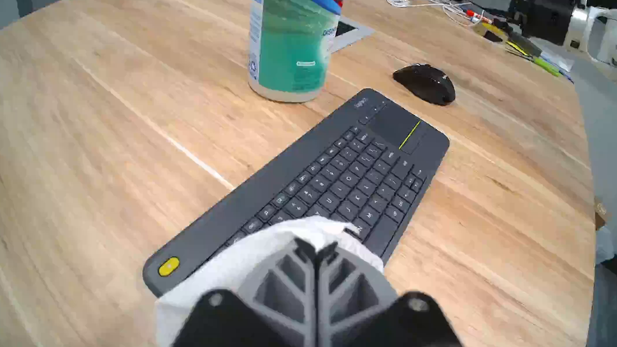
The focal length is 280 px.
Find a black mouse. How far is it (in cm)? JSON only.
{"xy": [424, 81], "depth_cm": 43.5}
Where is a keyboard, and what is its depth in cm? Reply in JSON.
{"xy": [364, 167], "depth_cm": 29.4}
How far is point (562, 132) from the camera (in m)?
0.491
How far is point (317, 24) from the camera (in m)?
0.296
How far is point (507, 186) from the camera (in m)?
0.346
